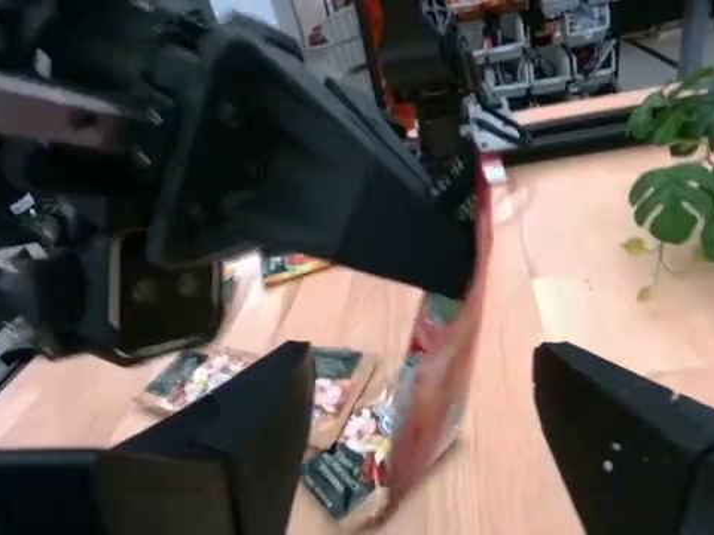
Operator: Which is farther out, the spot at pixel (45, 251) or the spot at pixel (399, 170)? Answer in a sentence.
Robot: Of the spot at pixel (45, 251) and the spot at pixel (399, 170), the one with the larger depth is the spot at pixel (45, 251).
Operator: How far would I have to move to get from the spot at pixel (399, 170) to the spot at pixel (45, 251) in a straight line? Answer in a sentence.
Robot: distance from the spot at pixel (399, 170) to the spot at pixel (45, 251) is roughly 0.109 m
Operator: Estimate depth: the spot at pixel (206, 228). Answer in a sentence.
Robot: Judging by eye, the spot at pixel (206, 228) is 0.123 m from the camera.
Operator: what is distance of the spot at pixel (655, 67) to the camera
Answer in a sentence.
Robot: The estimated depth of the spot at pixel (655, 67) from the camera is 2.670 m.
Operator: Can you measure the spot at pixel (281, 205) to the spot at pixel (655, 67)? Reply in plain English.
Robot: Straight-line distance, the spot at pixel (281, 205) to the spot at pixel (655, 67): 3.282 m.
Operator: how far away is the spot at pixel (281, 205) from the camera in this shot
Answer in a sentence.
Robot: The estimated depth of the spot at pixel (281, 205) from the camera is 0.121 m.
